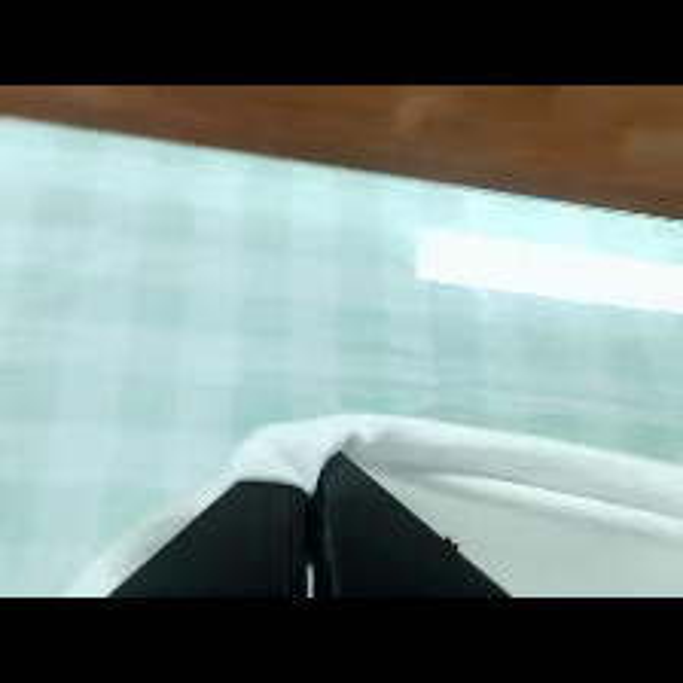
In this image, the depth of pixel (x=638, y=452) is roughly 56.1 cm.
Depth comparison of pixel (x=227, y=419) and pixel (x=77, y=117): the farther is pixel (x=77, y=117).
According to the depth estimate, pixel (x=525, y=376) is 57.3 cm from the camera.
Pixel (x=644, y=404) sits 58.2 cm from the camera.
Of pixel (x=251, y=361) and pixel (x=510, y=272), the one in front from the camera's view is pixel (x=251, y=361).
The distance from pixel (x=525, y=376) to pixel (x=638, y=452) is 10.2 cm.
